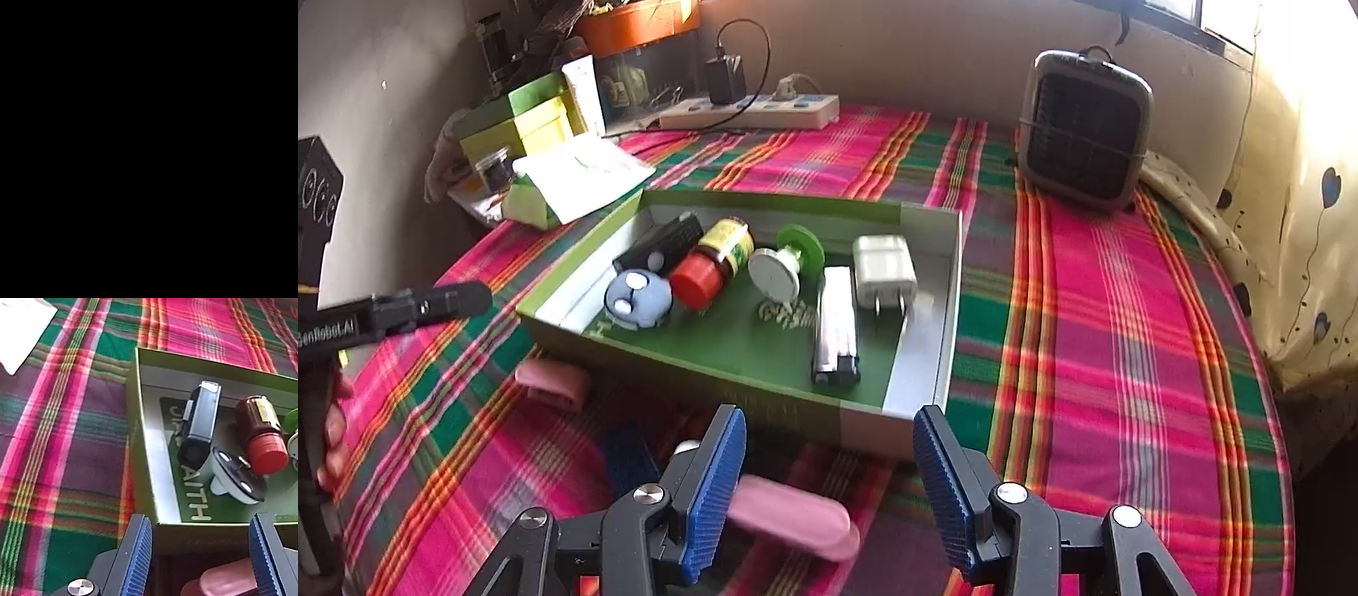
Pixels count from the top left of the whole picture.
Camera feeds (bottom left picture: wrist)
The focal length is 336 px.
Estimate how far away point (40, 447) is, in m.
0.196
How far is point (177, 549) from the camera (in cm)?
17.3
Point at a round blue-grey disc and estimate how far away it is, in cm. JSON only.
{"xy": [234, 478], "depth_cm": 20.0}
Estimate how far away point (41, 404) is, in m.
0.219
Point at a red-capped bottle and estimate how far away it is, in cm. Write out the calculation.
Location: (261, 432)
Endpoints: (242, 440), (281, 430)
Span in pixels = sqrt((281 - 242)**2 + (440 - 430)**2) = 40 px
Physical span ~ 2.9 cm
Depth = focal length * physical span / span in pixels = 336 * 2.9 / 40 = 24.4 cm
